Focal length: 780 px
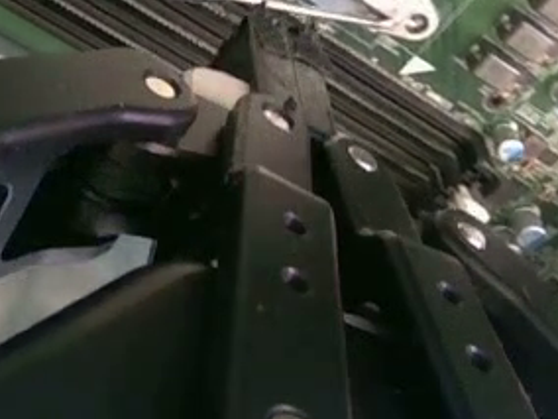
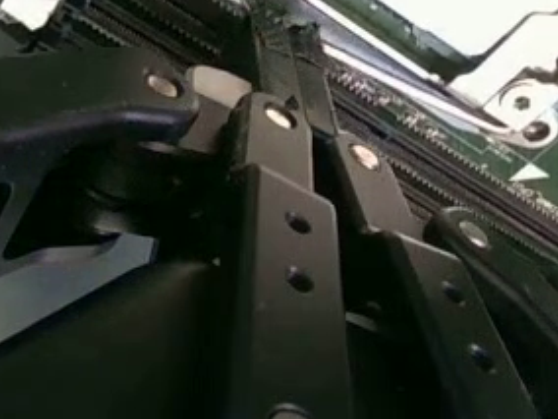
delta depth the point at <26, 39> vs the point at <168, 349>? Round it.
7 centimeters
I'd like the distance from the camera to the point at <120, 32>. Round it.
15 centimeters
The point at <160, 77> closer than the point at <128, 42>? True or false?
true
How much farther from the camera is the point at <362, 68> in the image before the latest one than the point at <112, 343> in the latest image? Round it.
12 centimeters
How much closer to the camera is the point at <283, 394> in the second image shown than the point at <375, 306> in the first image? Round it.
3 centimeters
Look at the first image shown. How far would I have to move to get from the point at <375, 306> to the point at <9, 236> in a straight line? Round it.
5 centimeters
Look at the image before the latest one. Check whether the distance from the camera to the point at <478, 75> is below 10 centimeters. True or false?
false
